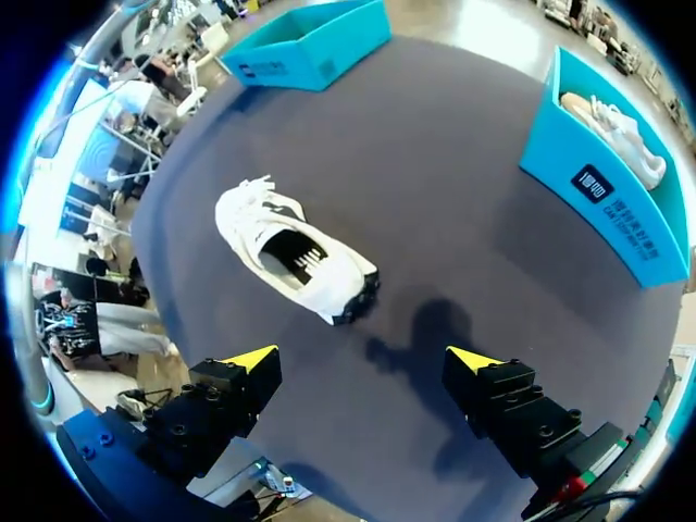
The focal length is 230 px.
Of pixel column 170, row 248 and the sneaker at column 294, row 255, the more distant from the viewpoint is pixel column 170, row 248.
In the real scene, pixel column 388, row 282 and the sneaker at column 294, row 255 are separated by 12 centimetres, point to point.
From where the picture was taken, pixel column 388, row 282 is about 29 centimetres away.
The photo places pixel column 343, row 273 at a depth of 20 centimetres.
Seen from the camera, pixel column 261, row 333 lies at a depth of 32 centimetres.
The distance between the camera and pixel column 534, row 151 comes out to 22 centimetres.
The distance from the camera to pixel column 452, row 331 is 26 centimetres.
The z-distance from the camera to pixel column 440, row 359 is 26 centimetres.
